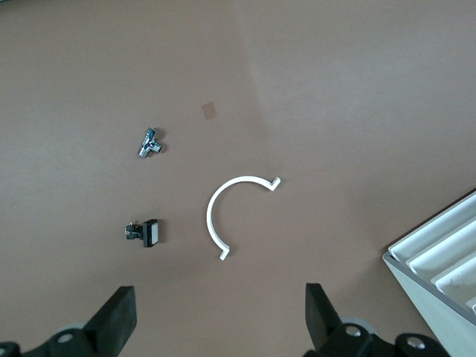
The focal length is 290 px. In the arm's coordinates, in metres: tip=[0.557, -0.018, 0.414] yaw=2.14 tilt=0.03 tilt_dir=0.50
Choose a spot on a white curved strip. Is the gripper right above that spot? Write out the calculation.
White curved strip: at (243, 178)
Where the gripper would land: (235, 188)
Offset right in the picture ≈ 0.017 m
Offset up in the picture ≈ 0.020 m
Picture right, in the arm's axes = (cos(yaw), sin(yaw)) = (cos(2.14), sin(2.14)) = (-0.539, 0.842)
Picture up, in the arm's axes = (-sin(yaw), cos(yaw)) = (-0.842, -0.539)
Move = offset right × picture right + offset up × picture up = 0.017 × (-0.539, 0.842) + 0.020 × (-0.842, -0.539) = (-0.026, 0.004) m
Goal = tip + move = (0.557, -0.018) + (-0.026, 0.004) = (0.531, -0.014) m
Distance to move = √((-0.026)² + 0.004²) = 0.026 m
Lined up (within 0.02 m)? 0.026 ≥ 0.02, so no
